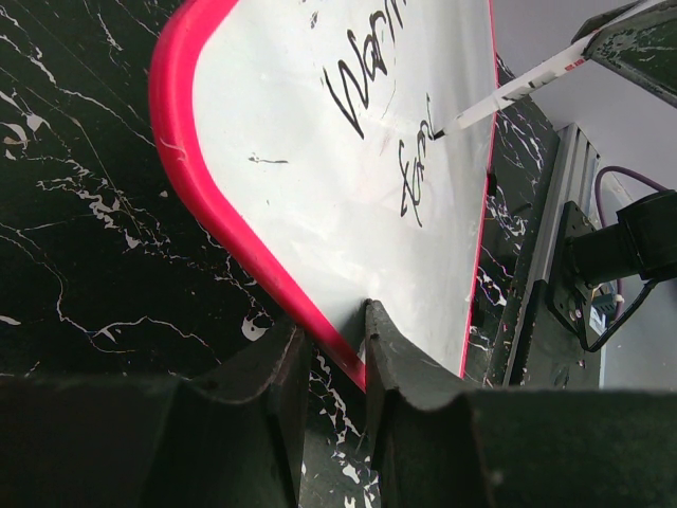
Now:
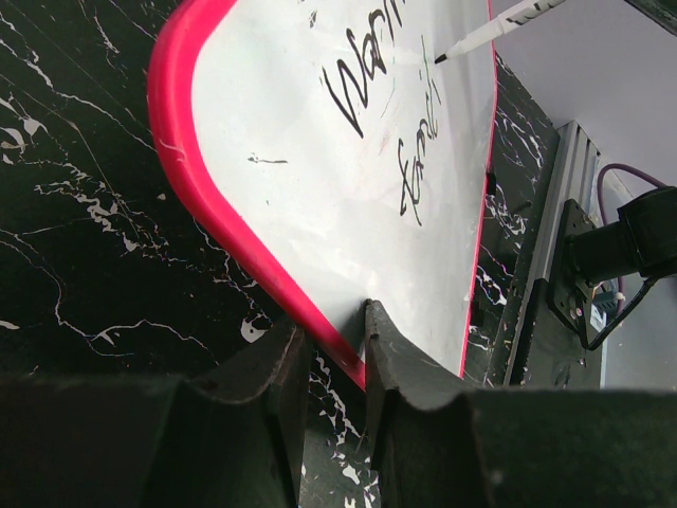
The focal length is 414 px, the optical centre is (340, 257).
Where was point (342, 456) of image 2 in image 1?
[342, 455]
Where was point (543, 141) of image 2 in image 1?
[543, 143]
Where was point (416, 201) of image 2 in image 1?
[416, 202]
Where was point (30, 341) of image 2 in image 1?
[31, 337]
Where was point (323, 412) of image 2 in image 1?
[323, 410]
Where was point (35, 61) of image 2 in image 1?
[38, 58]
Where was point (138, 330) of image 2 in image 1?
[139, 327]
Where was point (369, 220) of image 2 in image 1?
[373, 217]
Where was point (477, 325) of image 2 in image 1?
[477, 325]
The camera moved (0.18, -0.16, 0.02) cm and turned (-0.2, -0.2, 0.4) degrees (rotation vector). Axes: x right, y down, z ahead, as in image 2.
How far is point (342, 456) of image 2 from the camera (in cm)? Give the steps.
Match in image 1: (342, 455)
Lens distortion: small
With the camera's turn undone = (342, 455) rotated by (0.2, 0.2, -0.4) degrees = (345, 453)
Parallax in x = 345 − 342 = 3 px, too small to triangulate
Estimated depth ≈ 25.8 cm
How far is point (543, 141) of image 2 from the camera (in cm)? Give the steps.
Match in image 1: (543, 143)
Lens distortion: small
With the camera's turn undone = (543, 143) rotated by (0.2, 0.2, -0.4) degrees = (544, 140)
Parallax in x = 544 − 543 = 1 px, too small to triangulate
Estimated depth ≈ 60.2 cm
